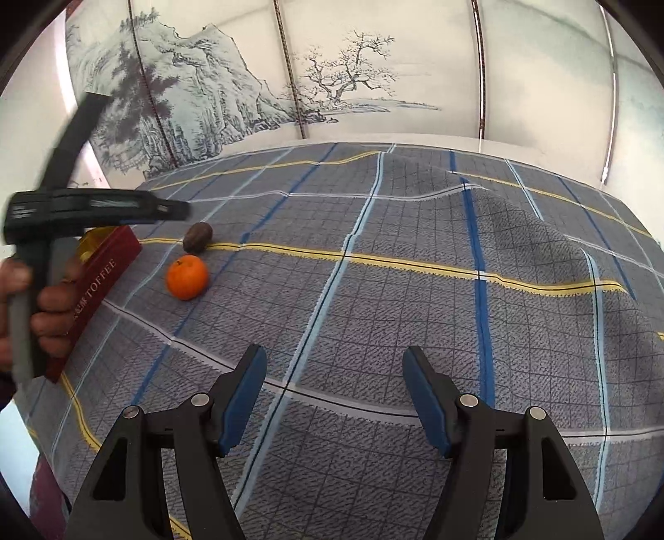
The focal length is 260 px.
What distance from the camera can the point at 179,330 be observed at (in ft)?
0.552

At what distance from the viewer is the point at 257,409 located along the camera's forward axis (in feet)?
0.404

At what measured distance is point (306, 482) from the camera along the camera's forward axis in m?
0.092

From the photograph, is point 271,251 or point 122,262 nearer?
point 271,251

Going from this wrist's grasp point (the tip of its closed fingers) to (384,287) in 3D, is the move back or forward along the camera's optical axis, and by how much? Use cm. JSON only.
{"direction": "forward", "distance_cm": 4.2}

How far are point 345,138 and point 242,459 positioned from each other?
21.42 inches

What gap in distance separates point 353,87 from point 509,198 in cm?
50.5

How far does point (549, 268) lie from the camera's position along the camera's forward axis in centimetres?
14.4

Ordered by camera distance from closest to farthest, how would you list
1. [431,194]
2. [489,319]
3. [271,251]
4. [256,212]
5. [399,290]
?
[489,319] → [399,290] → [271,251] → [431,194] → [256,212]

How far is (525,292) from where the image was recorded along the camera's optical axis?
0.482ft

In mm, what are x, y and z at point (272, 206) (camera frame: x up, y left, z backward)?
(88, 71, -285)

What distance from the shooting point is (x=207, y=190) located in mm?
384

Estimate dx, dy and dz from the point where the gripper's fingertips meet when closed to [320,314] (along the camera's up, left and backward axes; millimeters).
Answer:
(15, 9, -34)

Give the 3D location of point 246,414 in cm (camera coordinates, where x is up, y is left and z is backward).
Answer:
(-5.0, 3.2, -8.3)

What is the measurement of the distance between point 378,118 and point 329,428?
676 mm

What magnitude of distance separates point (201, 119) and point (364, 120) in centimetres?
50.6

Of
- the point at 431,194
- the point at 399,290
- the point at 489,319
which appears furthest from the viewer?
the point at 431,194

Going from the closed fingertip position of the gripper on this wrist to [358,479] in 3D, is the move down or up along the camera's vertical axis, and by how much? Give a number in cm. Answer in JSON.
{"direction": "down", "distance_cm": 5.3}

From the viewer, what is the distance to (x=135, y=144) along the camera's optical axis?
0.654 meters

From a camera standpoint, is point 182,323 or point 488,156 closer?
point 182,323

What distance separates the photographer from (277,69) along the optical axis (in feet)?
1.650

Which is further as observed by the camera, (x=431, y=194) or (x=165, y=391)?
(x=431, y=194)

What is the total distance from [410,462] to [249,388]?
0.079 meters

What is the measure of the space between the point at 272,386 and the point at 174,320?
4.23 inches

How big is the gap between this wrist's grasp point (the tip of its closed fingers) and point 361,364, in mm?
18

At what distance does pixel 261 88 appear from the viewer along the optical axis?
1.787ft

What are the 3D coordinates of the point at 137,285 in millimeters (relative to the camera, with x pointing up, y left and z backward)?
(-4, 215, -222)
